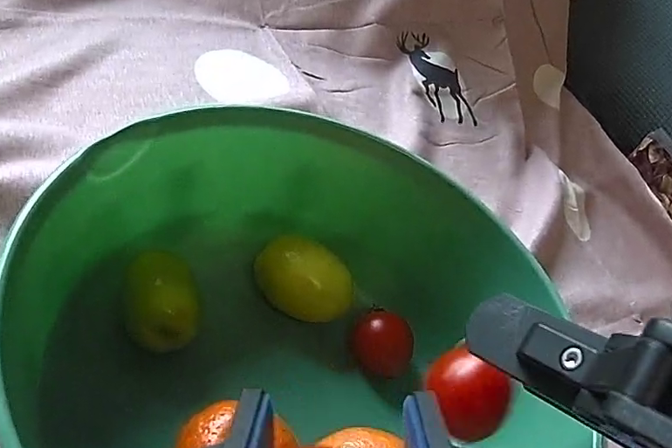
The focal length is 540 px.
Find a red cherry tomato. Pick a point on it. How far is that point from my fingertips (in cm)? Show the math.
Where the fingertips would meet: pixel (344, 413), depth: about 13.1 cm
Red cherry tomato: pixel (471, 393), depth: about 15.2 cm
Forward = object depth - fingertip depth = 15.2 - 13.1 = 2.1 cm
Right of the fingertips: about 3.7 cm
Down from the fingertips: about 0.0 cm
Total distance = sqrt(forward^2 + right^2 + down^2) = sqrt(2.1^2 + 3.7^2 + 0.0^2) = 4.3 cm
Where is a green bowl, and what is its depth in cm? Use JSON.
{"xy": [88, 412], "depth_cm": 16.8}
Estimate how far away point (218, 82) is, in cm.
32.6
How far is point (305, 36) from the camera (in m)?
0.41
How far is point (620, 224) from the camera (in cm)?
50.7
